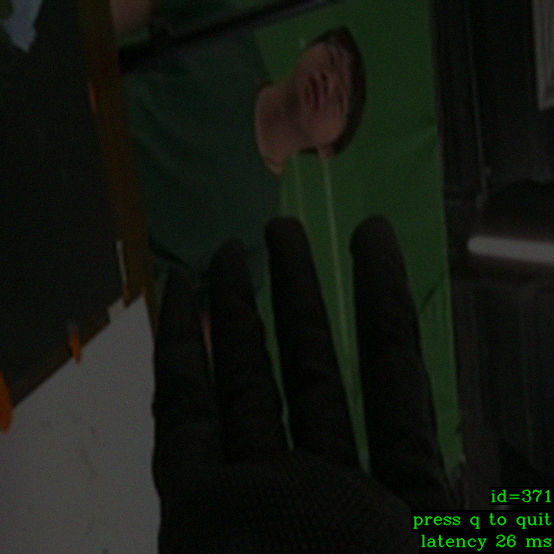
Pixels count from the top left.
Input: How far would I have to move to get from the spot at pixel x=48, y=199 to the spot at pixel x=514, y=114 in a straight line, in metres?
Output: 2.6m
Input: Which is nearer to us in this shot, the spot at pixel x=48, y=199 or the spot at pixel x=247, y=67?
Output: The spot at pixel x=48, y=199
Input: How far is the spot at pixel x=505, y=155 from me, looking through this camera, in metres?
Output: 2.2m
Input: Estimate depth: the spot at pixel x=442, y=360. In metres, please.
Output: 1.6m
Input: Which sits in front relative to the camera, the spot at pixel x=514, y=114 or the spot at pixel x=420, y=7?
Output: The spot at pixel x=420, y=7
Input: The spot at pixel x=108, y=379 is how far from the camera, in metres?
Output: 0.3m
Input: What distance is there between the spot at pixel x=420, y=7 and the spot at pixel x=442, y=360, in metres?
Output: 0.9m
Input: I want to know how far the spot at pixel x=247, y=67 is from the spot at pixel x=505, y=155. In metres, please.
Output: 2.0m
